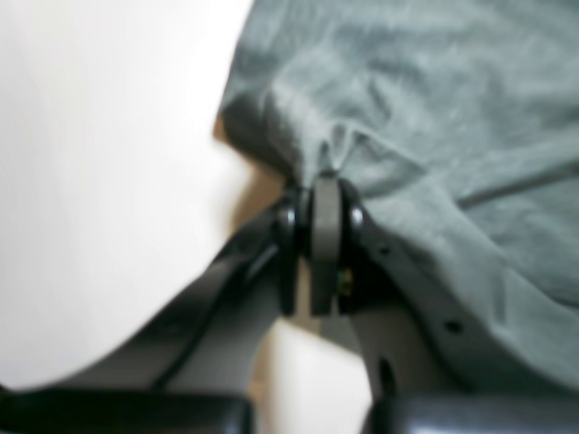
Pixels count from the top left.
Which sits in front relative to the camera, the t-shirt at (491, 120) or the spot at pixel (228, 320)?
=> the spot at pixel (228, 320)
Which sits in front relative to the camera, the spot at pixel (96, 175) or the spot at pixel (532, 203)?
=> the spot at pixel (532, 203)
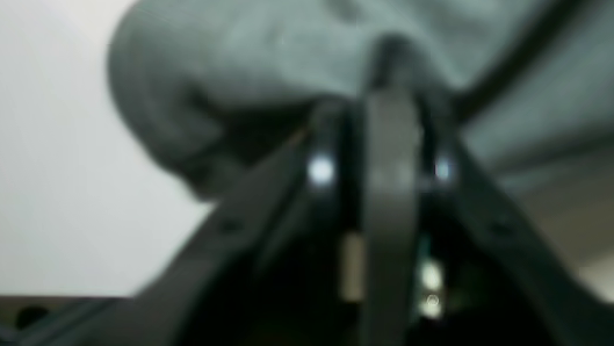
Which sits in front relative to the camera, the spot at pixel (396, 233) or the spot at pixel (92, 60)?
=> the spot at pixel (396, 233)
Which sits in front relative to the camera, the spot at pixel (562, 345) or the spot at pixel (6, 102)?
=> the spot at pixel (562, 345)
